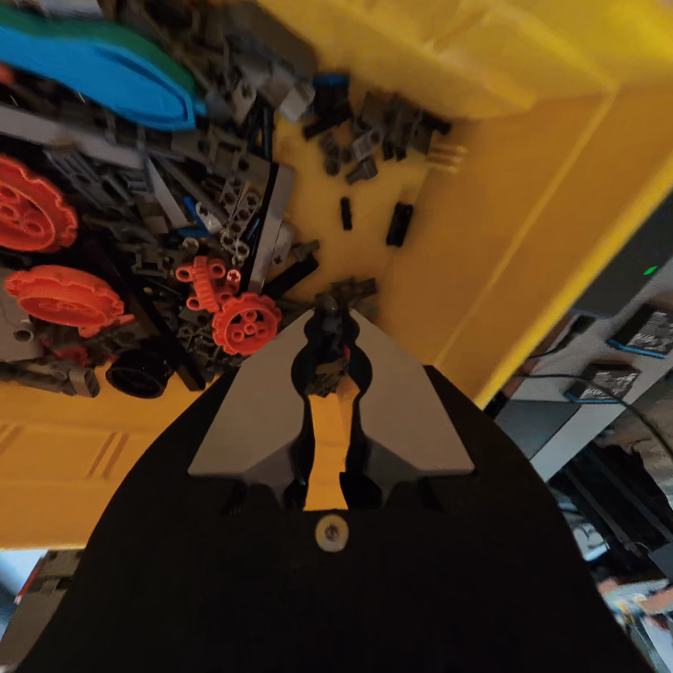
Looking at this photo, what's the depth of the surface at (41, 481), in metres? A rough figure will do. -> about 0.13 meters
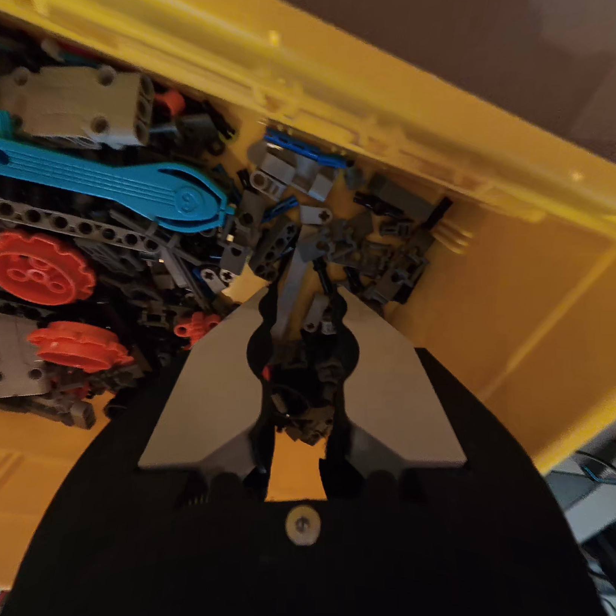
Looking at this photo, what's the depth of the surface at (272, 493), in metres? A rough figure will do. -> about 0.19 meters
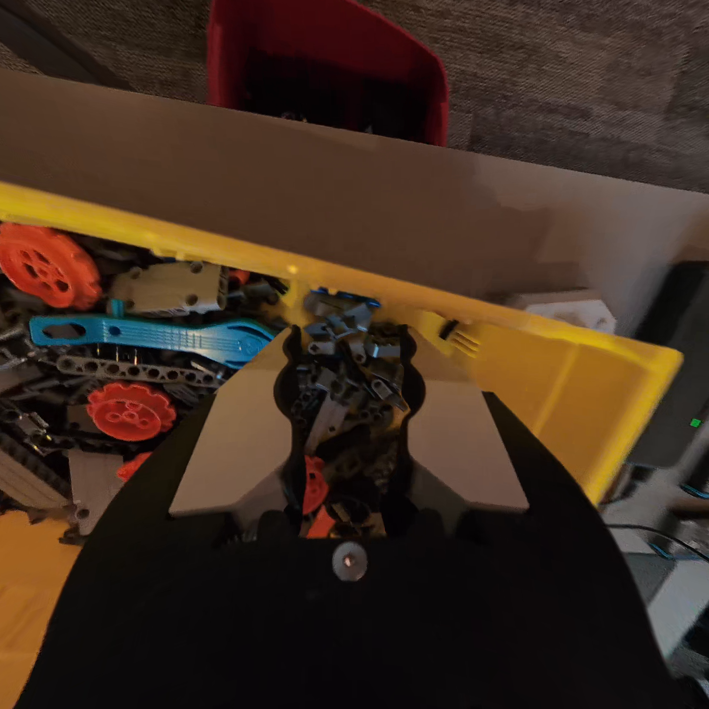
Looking at this photo, what's the depth of the surface at (47, 67), in metres? A rough figure will do. -> about 0.65 meters
